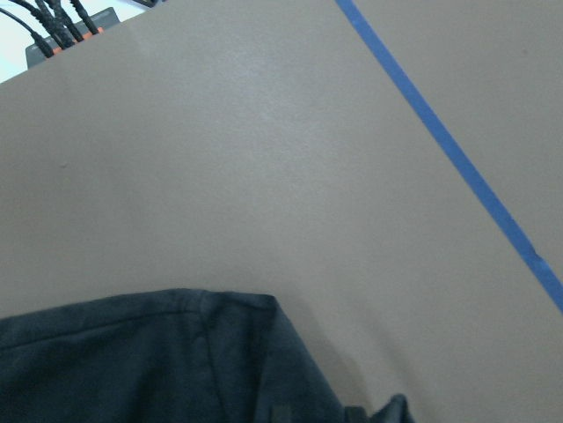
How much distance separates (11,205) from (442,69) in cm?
28.7

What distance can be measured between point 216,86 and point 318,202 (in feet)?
0.342

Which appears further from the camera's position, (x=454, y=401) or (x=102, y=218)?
(x=102, y=218)

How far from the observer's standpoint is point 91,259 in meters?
0.240

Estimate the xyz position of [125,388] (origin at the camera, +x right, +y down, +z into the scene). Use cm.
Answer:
(-8.4, 9.5, 21.6)

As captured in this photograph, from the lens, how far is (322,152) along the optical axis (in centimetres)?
25.4

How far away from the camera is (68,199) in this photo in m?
0.251

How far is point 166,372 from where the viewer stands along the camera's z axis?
0.711 ft

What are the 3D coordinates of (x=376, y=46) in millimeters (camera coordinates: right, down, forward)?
(63, -110, 273)

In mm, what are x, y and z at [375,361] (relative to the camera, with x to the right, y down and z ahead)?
(50, 81, 218)

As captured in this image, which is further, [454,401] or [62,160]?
[62,160]

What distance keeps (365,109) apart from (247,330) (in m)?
0.153

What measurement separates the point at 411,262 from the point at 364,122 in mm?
91

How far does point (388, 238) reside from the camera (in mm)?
237

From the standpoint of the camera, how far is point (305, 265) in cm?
23.4

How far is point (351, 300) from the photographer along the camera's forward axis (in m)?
0.228

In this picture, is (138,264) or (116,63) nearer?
(138,264)

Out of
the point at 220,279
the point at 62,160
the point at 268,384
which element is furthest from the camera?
the point at 62,160

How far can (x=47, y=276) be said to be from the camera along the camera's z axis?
238 mm

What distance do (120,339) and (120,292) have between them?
1.05 inches

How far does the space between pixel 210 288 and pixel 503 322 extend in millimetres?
162

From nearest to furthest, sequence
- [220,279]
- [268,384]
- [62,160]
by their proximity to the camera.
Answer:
1. [268,384]
2. [220,279]
3. [62,160]

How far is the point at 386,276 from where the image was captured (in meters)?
0.231
